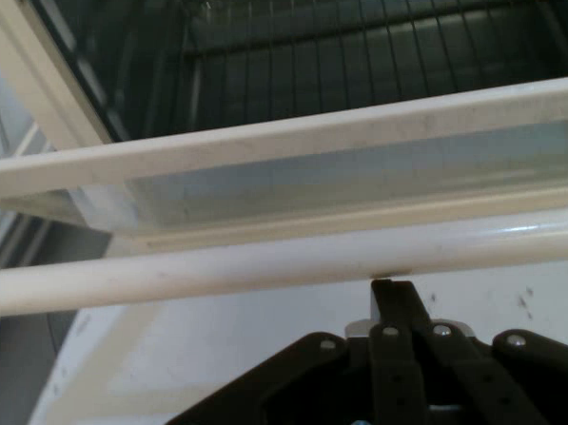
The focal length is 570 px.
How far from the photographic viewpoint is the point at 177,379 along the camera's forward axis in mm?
444

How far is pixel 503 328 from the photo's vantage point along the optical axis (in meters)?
0.415

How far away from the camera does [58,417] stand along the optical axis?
0.444 metres

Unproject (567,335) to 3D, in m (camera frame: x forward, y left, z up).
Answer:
(0.405, -0.199, -0.086)

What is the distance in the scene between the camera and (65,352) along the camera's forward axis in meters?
0.479

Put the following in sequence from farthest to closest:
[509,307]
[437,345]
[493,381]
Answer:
[509,307], [437,345], [493,381]

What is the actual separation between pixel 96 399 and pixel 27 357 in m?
0.081

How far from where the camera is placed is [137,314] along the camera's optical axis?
0.489 m

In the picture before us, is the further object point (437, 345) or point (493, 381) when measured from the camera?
point (437, 345)

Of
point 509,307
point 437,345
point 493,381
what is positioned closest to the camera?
point 493,381

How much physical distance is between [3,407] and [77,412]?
6.4 centimetres

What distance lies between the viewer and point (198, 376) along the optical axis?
17.44 inches

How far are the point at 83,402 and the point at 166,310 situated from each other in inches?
3.67

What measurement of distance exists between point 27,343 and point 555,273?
1.404 ft

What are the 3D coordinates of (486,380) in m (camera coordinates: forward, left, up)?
(0.110, -0.039, -0.032)

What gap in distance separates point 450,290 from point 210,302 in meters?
0.194

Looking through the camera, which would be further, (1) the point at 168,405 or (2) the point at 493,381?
(1) the point at 168,405

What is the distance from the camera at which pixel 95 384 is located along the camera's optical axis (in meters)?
0.455

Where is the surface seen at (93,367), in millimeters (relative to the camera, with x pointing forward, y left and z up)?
(465, 152, -124)

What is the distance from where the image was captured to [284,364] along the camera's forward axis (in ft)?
0.402

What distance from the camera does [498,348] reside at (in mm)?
131

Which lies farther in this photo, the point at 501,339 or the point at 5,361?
the point at 5,361

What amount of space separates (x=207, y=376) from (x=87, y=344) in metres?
0.112
